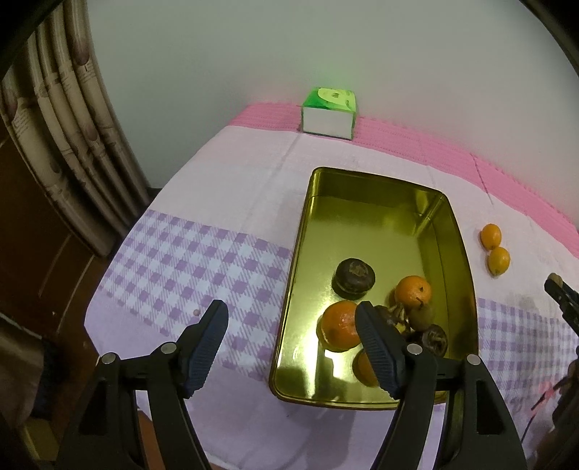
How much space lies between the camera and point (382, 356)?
75 mm

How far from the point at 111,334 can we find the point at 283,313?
20.8cm

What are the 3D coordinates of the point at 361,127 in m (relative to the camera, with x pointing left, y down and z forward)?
(-0.149, -0.246, 0.404)

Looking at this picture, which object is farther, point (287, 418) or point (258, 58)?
point (258, 58)

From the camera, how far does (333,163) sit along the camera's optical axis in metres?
0.325

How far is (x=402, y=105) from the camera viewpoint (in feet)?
1.222

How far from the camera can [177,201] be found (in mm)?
285

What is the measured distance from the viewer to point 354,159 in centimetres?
33.3

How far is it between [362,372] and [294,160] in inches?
11.75

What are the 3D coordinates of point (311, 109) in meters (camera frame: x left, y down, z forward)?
(-0.038, -0.238, 0.339)

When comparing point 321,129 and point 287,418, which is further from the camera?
point 321,129

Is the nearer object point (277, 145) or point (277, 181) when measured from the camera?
point (277, 181)

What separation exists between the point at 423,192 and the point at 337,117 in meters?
0.208

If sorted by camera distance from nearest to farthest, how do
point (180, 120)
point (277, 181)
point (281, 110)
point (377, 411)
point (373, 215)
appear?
point (377, 411), point (373, 215), point (277, 181), point (281, 110), point (180, 120)

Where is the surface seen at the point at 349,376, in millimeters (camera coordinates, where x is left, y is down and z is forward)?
(-52, 115, 166)

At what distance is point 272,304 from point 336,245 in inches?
3.69

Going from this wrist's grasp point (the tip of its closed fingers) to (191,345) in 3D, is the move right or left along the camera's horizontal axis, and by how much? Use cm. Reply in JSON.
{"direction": "left", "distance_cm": 3.8}

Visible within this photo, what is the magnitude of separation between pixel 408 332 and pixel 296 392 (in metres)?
0.107

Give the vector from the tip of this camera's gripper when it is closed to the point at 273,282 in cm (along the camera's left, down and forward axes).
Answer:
(1.6, 0.3, 8.7)

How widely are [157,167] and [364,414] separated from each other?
1043mm

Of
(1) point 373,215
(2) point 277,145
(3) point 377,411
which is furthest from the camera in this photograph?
(2) point 277,145

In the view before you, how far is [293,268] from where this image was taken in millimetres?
174

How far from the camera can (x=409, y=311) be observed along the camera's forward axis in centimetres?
16.8

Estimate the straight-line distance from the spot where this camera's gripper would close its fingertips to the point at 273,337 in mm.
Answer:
77

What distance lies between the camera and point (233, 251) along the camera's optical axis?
23.6 centimetres

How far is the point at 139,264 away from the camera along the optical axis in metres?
0.229

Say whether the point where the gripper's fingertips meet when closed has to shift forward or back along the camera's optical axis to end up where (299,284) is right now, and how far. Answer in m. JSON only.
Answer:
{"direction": "forward", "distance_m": 0.085}
